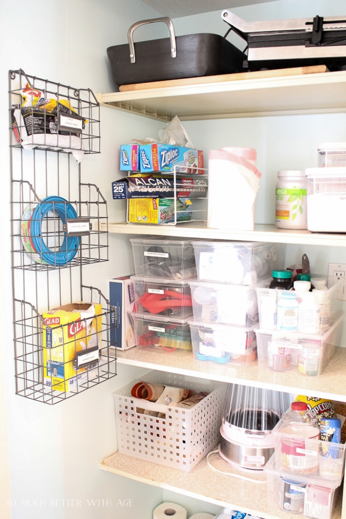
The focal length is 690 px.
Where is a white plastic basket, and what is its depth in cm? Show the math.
Position in the image: (172, 429)
Edge pixels: (117, 429), (221, 417)
Apparent size = sqrt((221 - 117)^2 + (429 - 417)^2) = 105 px
Real size: about 30.0 cm
Distance from the camera = focal length * real size / apparent size = 690 * 30.0 / 105 = 197.1 cm
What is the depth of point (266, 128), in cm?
202.3
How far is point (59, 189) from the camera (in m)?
1.748
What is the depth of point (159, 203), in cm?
187.0
